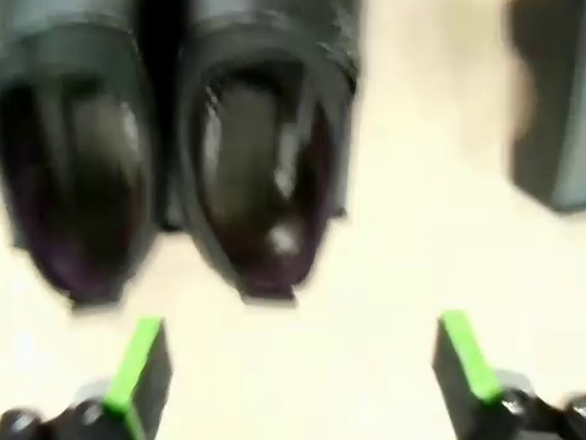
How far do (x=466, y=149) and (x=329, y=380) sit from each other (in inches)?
9.01

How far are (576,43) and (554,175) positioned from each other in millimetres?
102

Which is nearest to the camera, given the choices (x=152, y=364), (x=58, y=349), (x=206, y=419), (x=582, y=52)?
(x=152, y=364)

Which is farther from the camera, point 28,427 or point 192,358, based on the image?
point 192,358

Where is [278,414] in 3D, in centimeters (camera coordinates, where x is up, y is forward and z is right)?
(-17.2, 39.6, -1.3)

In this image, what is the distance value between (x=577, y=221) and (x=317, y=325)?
0.28m

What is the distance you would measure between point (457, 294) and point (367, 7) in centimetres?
25.6

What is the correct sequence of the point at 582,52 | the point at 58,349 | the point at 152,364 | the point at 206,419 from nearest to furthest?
the point at 152,364, the point at 582,52, the point at 58,349, the point at 206,419

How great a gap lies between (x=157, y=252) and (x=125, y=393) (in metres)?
0.23

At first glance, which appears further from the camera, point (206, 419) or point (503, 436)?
point (206, 419)

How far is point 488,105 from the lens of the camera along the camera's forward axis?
364 mm

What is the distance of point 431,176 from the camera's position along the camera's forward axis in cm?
36.9

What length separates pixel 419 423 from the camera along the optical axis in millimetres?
437

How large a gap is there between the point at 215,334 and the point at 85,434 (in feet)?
0.89

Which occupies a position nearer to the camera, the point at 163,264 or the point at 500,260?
the point at 163,264

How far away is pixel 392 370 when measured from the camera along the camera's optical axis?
16.14 inches

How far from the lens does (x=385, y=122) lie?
34.8 cm

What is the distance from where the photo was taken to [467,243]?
0.39 metres

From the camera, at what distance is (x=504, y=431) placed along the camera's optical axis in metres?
0.10

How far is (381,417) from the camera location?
423 mm

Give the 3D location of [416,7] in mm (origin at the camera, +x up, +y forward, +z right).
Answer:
(163, 331, 96)

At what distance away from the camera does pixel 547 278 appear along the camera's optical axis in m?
0.43

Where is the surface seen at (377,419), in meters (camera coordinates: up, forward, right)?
(-0.192, 0.423, 0.080)
